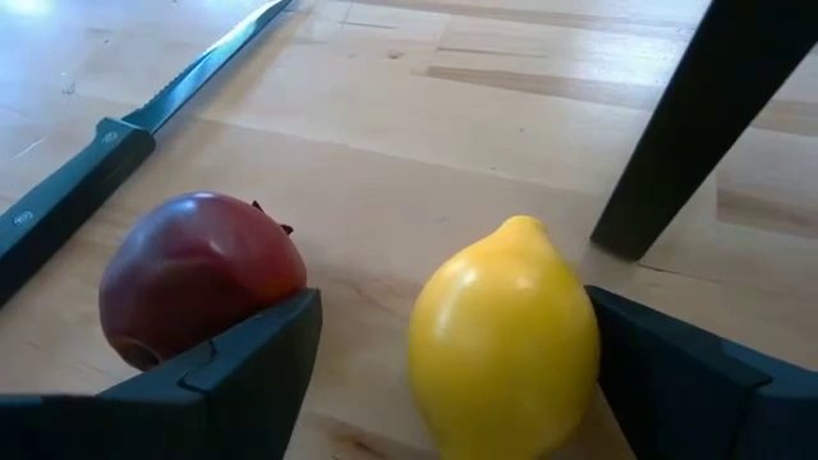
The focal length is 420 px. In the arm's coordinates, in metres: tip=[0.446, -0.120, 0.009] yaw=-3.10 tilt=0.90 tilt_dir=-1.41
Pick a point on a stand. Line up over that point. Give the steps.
Stand: at (697, 115)
Going straight down, the gripper lands at: (457, 300)
Error right in the image ≈ 0.049 m
Error up in the image ≈ 0.018 m
Image right, in the arm's axes = (cos(yaw), sin(yaw)) = (cos(-3.10), sin(-3.10)) = (-0.999, -0.042)
Image up, in the arm's axes = (-sin(yaw), cos(yaw)) = (0.042, -0.999)
Move = error right × image right + error up × image up = 0.049 × (-0.999, -0.042) + 0.018 × (0.042, -0.999) = (-0.048, -0.020) m
Target = tip + move = (0.446, -0.120) + (-0.048, -0.020) = (0.398, -0.140) m
Distance to move = √((-0.048)² + (-0.020)²) = 0.052 m
Lined up before the move (within 0.02 m)? 0.052 ≥ 0.02, so no
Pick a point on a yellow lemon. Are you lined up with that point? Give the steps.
Yellow lemon: at (504, 339)
Going straight down, the gripper lands at: (457, 300)
Error right in the image ≈ 0.009 m
Error up in the image ≈ -0.017 m
Image right, in the arm's axes = (cos(yaw), sin(yaw)) = (cos(-3.10), sin(-3.10)) = (-0.999, -0.042)
Image up, in the arm's axes = (-sin(yaw), cos(yaw)) = (0.042, -0.999)
Move = error right × image right + error up × image up = 0.009 × (-0.999, -0.042) + (-0.017) × (0.042, -0.999) = (-0.010, 0.017) m
Target = tip + move = (0.446, -0.120) + (-0.010, 0.017) = (0.436, -0.103) m
Distance to move = √((-0.010)² + 0.017²) = 0.01972 m
Lined up (within 0.02 m)? 0.01972 < 0.02, so yes
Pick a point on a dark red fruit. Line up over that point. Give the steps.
Dark red fruit: at (192, 288)
Going straight down, the gripper lands at: (457, 300)
Error right in the image ≈ -0.055 m
Error up in the image ≈ -0.006 m, ignoring height (the point only appears above the landing spot because of the viewpoint)
Image right, in the arm's axes = (cos(yaw), sin(yaw)) = (cos(-3.10), sin(-3.10)) = (-0.999, -0.042)
Image up, in the arm's axes = (-sin(yaw), cos(yaw)) = (0.042, -0.999)
Move = error right × image right + error up × image up = -0.055 × (-0.999, -0.042) + (-0.006) × (0.042, -0.999) = (0.055, 0.008) m
Target = tip + move = (0.446, -0.120) + (0.055, 0.008) = (0.501, -0.112) m
Distance to move = √(0.055² + 0.008²) = 0.056 m
Lined up before the move (within 0.02 m)? 0.056 ≥ 0.02, so no
